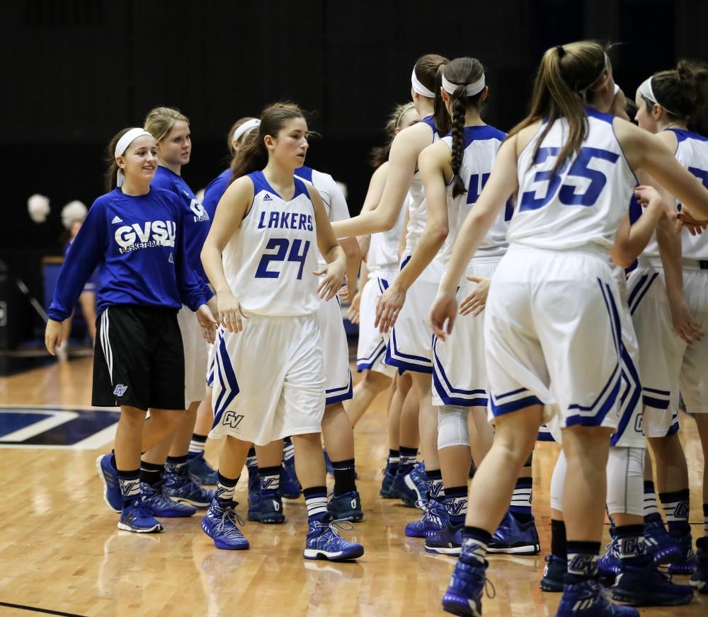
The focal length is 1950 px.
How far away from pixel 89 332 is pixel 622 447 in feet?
61.0

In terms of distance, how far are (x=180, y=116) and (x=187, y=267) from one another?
3.05 feet

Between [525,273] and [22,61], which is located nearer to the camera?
[525,273]

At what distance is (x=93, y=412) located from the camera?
14.3 meters

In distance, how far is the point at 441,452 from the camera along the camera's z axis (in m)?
7.11

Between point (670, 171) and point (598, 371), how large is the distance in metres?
0.63

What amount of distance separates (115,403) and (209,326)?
55cm

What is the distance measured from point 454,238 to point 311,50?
17853mm

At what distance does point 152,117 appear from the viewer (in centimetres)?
908

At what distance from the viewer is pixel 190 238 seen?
8609 millimetres

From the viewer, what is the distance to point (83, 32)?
2558cm

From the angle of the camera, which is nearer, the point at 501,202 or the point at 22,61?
the point at 501,202

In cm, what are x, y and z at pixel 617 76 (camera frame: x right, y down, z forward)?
(292, -258, 2162)

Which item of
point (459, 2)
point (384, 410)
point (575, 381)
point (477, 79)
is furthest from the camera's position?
point (459, 2)

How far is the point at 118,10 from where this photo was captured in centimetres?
2530

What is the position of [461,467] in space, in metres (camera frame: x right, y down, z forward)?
(0.39, 0.57, 7.04)

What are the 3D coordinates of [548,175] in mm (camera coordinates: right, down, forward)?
(517, -353, 5187)

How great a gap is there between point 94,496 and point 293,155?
2.46 metres

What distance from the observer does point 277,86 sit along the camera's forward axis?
2487 centimetres

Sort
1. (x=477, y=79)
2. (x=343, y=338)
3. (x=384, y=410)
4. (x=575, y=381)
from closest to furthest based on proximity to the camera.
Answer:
(x=575, y=381), (x=477, y=79), (x=343, y=338), (x=384, y=410)

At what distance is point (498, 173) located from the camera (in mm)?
5398

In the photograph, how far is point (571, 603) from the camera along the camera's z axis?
5187 mm

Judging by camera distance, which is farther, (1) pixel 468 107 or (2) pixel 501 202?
(1) pixel 468 107
